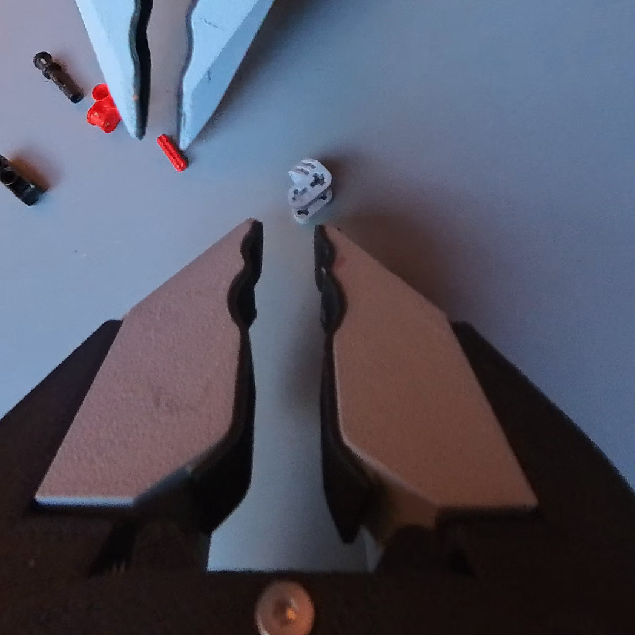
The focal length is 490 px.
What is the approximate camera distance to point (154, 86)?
0.177 meters

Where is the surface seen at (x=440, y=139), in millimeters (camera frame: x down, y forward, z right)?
(-63, 166, 42)

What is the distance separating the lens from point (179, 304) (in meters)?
0.097

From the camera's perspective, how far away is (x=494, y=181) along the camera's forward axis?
163 mm

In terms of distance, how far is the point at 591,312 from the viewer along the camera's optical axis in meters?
0.154

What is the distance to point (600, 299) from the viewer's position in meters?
0.155

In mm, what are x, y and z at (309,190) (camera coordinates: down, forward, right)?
(-41, 152, -3)

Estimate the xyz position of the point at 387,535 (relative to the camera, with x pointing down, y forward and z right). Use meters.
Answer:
(0.031, 0.075, 0.010)

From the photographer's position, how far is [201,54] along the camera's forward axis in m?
0.140

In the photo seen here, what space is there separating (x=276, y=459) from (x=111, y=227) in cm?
9.8

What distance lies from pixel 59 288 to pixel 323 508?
0.115 meters

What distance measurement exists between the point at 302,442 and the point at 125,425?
8.5cm

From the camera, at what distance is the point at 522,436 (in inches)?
3.01

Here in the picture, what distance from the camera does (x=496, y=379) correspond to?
85mm

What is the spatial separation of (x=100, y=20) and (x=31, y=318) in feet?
0.328

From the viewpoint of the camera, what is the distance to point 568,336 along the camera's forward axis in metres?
0.154
